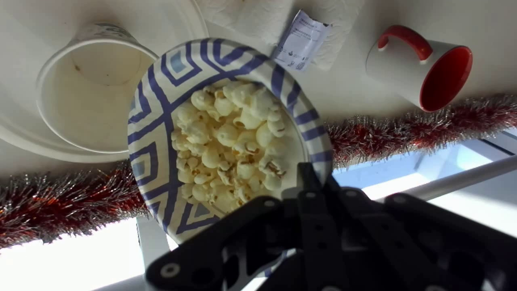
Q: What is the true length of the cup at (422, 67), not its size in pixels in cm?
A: 13.4 centimetres
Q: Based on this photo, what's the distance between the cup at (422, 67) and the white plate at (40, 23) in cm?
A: 40.8 centimetres
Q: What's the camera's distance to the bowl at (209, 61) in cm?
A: 16.4 centimetres
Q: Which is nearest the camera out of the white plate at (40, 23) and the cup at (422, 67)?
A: the white plate
